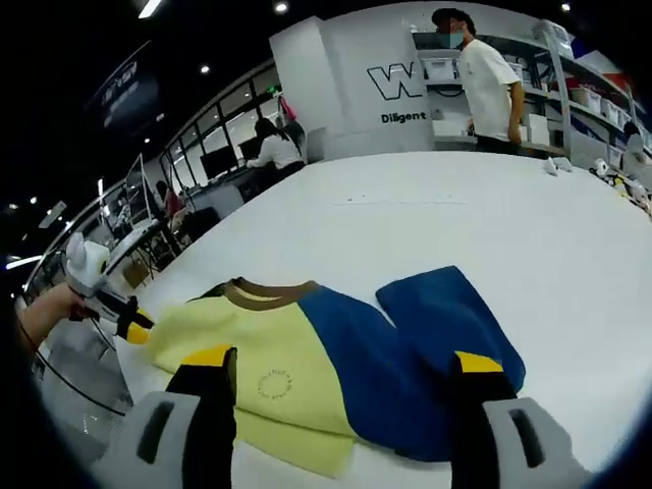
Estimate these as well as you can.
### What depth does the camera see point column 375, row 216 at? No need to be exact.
40 cm

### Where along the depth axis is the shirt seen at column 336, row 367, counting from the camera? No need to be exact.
17 cm

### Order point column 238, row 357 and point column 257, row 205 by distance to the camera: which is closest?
Point column 238, row 357

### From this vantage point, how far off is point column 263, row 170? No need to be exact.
215 cm

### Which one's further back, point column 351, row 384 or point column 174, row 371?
Point column 174, row 371

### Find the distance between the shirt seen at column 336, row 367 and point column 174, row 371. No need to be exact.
22 cm

